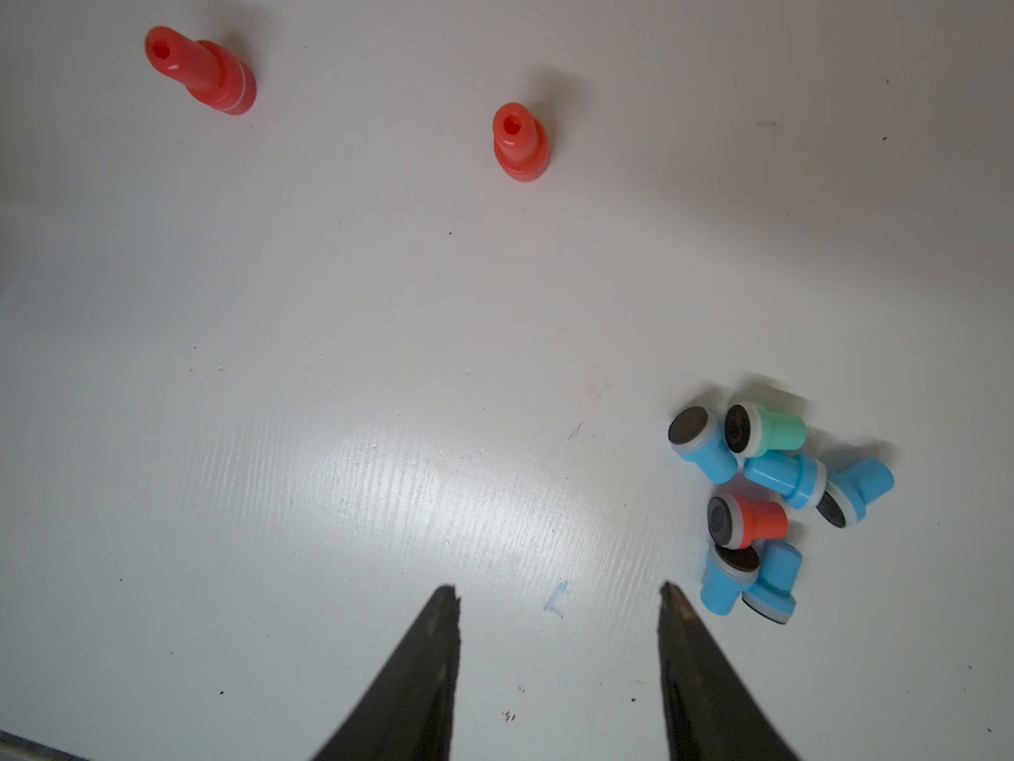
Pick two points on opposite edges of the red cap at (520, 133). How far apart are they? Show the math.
Real size ≈ 3.4 cm
Opposite edges: (519, 104), (523, 181)
Size in the image = √((523 − 519)² + (181 − 104)²) = 77 px
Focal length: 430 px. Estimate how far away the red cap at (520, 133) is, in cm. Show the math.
Distance from the camera = focal length × real size ÷ size in the image = 430 × 3.4 ÷ 77 = 19.0 cm
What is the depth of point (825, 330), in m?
0.224
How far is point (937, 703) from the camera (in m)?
0.256
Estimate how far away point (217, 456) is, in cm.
24.5
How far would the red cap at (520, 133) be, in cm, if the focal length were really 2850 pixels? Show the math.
Distance from the camera = focal length × real size ÷ size in the image = 2850 × 3.4 ÷ 77 = 125.8 cm
